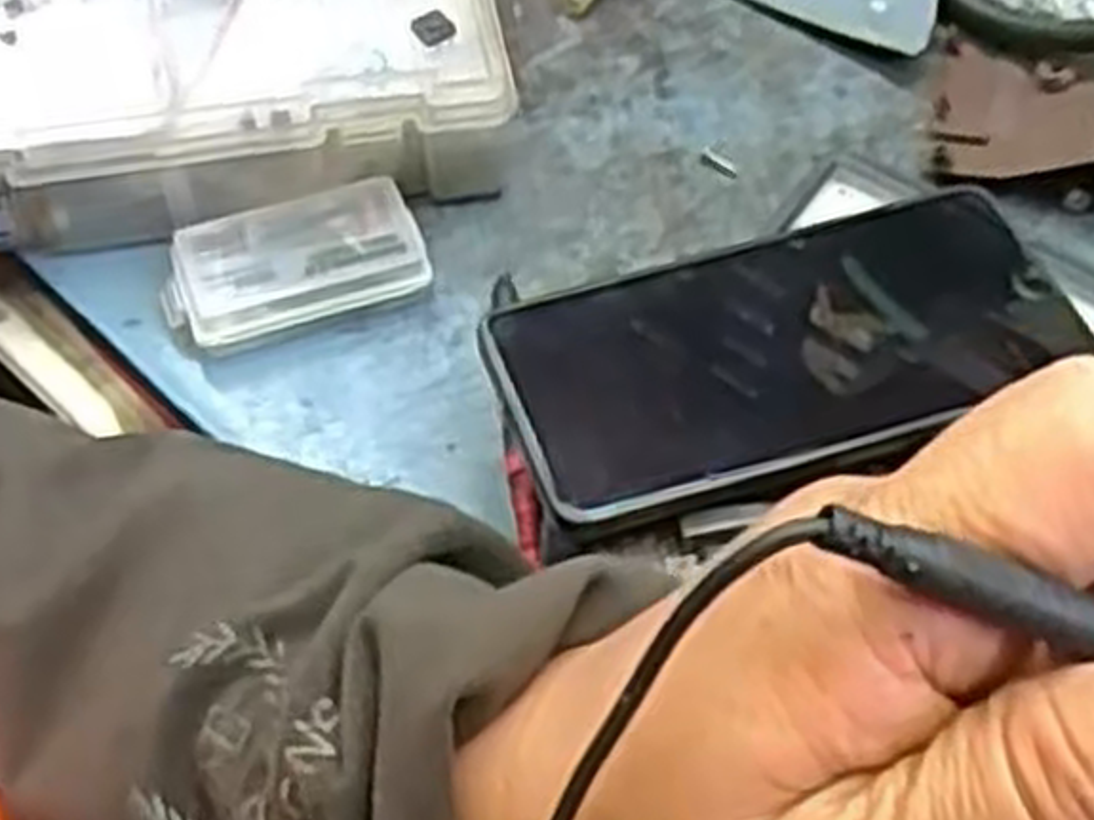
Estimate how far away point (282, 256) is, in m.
0.505
